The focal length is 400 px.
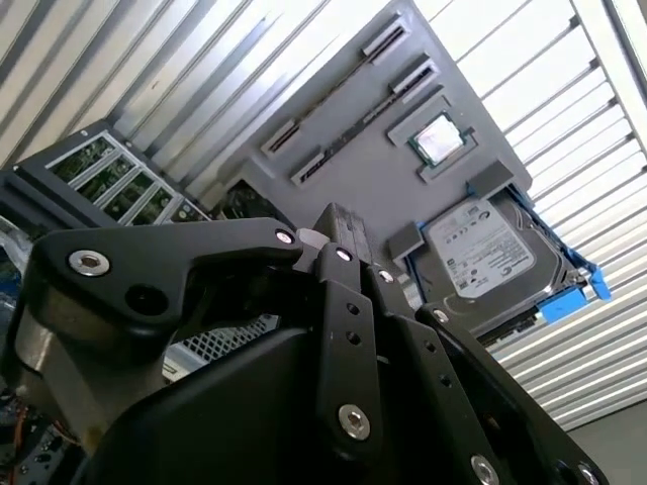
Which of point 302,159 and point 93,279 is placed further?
point 302,159

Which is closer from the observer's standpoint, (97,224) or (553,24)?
(97,224)

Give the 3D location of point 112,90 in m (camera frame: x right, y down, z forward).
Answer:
(-0.176, -0.127, 0.332)

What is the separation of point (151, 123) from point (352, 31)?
0.612ft

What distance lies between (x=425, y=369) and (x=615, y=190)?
0.400m

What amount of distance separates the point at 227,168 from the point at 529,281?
26.2 centimetres

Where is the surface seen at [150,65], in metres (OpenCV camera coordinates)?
(-0.140, -0.143, 0.322)

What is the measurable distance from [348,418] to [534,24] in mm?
351

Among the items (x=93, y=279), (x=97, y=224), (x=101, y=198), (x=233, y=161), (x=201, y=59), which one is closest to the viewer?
(x=93, y=279)

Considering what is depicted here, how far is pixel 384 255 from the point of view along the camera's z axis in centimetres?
40.7

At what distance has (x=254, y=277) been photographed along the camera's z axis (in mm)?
104

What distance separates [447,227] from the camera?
35.8 cm

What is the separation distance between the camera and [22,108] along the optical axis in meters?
0.341

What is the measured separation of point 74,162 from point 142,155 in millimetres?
74

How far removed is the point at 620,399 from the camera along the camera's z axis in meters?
0.535

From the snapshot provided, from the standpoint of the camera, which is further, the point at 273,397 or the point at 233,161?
the point at 233,161

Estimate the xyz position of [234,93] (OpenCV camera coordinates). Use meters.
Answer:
(-0.074, -0.124, 0.334)

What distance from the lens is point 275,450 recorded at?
0.061 m

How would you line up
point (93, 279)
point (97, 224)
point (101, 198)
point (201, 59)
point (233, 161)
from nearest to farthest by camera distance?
point (93, 279)
point (97, 224)
point (101, 198)
point (201, 59)
point (233, 161)

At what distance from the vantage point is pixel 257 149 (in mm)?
353

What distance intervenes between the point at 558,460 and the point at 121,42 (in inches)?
14.65

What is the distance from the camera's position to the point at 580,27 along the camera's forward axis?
30.8cm

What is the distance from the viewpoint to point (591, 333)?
473mm
